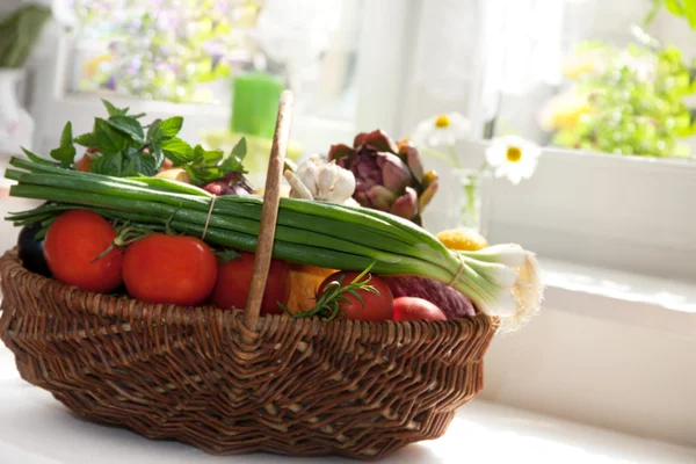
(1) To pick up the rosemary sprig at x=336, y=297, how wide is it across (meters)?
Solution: About 0.030m across.
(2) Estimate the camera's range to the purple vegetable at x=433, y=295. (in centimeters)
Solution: 117.6cm.
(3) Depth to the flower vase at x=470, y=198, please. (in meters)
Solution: I'd say 1.638m.
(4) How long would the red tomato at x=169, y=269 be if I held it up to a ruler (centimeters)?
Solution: Looks like 7.1cm.
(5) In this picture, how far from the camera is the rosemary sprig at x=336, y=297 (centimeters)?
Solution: The camera is 106.9cm from the rosemary sprig at x=336, y=297.
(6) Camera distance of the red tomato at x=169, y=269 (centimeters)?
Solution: Close to 105.3cm.
